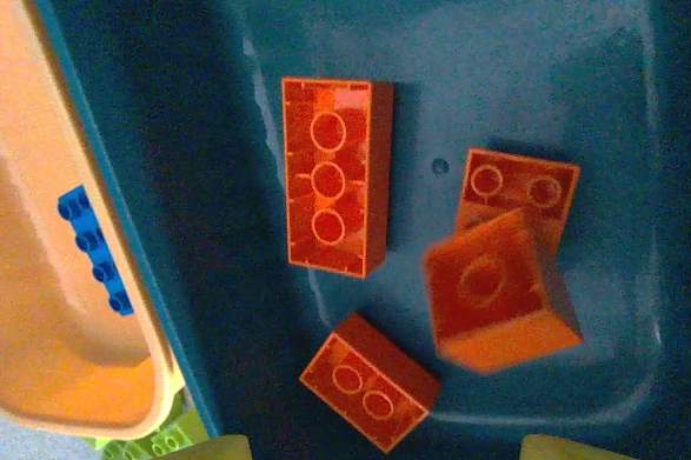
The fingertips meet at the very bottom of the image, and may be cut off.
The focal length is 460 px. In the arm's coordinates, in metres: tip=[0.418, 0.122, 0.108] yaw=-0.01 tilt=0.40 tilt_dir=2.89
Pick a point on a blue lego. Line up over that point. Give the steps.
Blue lego: pixel (92, 250)
Going straight down, the gripper lands at: (477, 298)
Error right in the picture ≈ -0.168 m
Error up in the picture ≈ 0.010 m
Picture right, in the arm's axes = (cos(yaw), sin(yaw)) = (cos(-0.01), sin(-0.01)) = (1.000, -0.010)
Picture up, in the arm's axes = (-sin(yaw), cos(yaw)) = (0.010, 1.000)
Move = error right · picture right + error up · picture up = -0.168 · (1.000, -0.010) + 0.010 · (0.010, 1.000) = (-0.168, 0.012) m
Target = tip + move = (0.418, 0.122) + (-0.168, 0.012) = (0.250, 0.134) m
Distance to move = √((-0.168)² + 0.012²) = 0.168 m
Lined up to begin with (within 0.02 m)? 0.168 ≥ 0.02, so no
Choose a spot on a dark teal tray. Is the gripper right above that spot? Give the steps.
Dark teal tray: pixel (589, 106)
Going straight down, the gripper lands at: (477, 298)
Error right in the picture ≈ 0.030 m
Error up in the picture ≈ 0.066 m
Picture right, in the arm's axes = (cos(yaw), sin(yaw)) = (cos(-0.01), sin(-0.01)) = (1.000, -0.010)
Picture up, in the arm's axes = (-sin(yaw), cos(yaw)) = (0.010, 1.000)
Move = error right · picture right + error up · picture up = 0.030 · (1.000, -0.010) + 0.066 · (0.010, 1.000) = (0.031, 0.066) m
Target = tip + move = (0.418, 0.122) + (0.031, 0.066) = (0.449, 0.188) m
Distance to move = √(0.031² + 0.066²) = 0.073 m
Lined up (within 0.02 m)? 0.073 ≥ 0.02, so no
